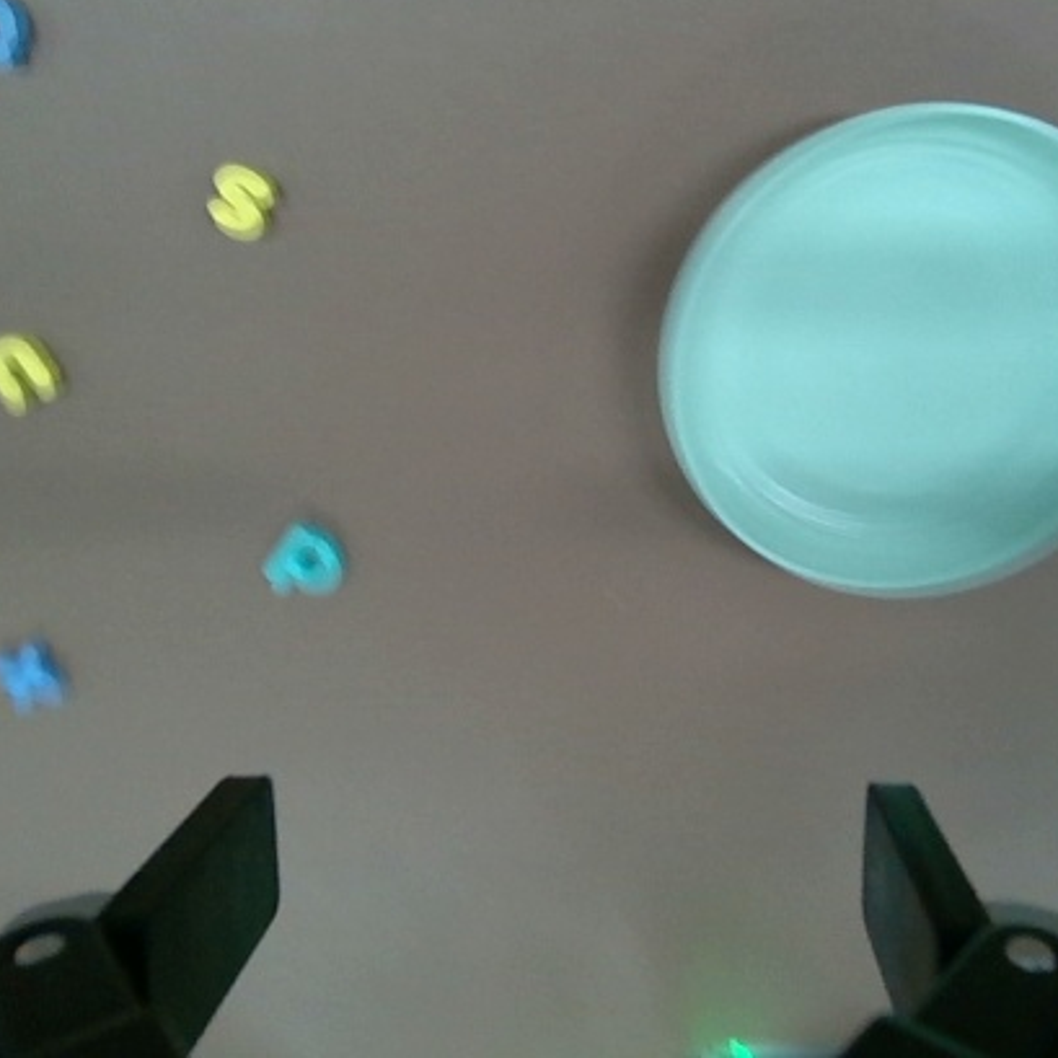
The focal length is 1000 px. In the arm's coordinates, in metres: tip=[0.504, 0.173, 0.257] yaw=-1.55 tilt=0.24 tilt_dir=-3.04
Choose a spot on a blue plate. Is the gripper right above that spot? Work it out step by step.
Blue plate: pixel (924, 327)
Where the gripper would land: (598, 363)
Offset right in the picture ≈ 0.132 m
Offset up in the picture ≈ 0.015 m
Picture right, in the arm's axes = (cos(yaw), sin(yaw)) = (cos(-1.55), sin(-1.55)) = (0.021, -1.000)
Picture up, in the arm's axes = (-sin(yaw), cos(yaw)) = (1.000, 0.021)
Move = offset right · picture right + offset up · picture up = 0.132 · (0.021, -1.000) + 0.015 · (1.000, 0.021) = (0.018, -0.132) m
Goal = tip + move = (0.504, 0.173) + (0.018, -0.132) = (0.522, 0.041) m
Distance to move = √(0.018² + (-0.132)²) = 0.133 m
Lined up (within 0.02 m)? 0.133 ≥ 0.02, so no
